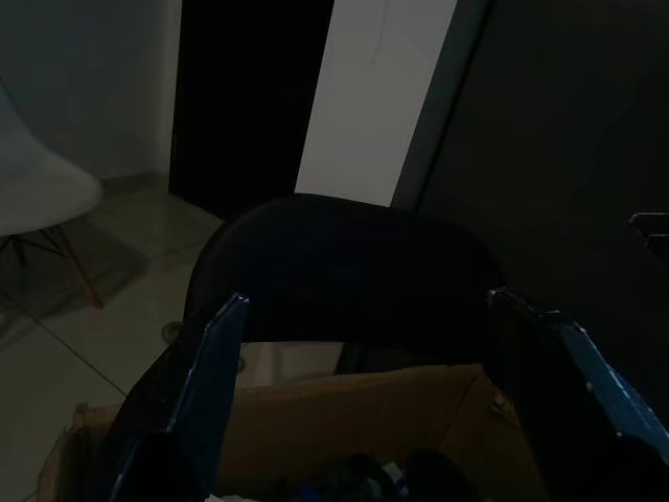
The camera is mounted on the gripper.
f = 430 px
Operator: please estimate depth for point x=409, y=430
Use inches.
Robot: approx. 21.7 inches
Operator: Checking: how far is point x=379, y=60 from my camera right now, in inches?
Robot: approx. 21.2 inches
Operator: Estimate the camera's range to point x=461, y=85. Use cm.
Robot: approx. 61.5 centimeters
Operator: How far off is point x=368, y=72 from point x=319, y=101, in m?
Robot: approx. 0.079 meters
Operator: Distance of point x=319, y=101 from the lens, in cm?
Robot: approx. 58.7 centimeters
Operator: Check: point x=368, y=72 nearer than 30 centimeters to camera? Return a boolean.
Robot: false
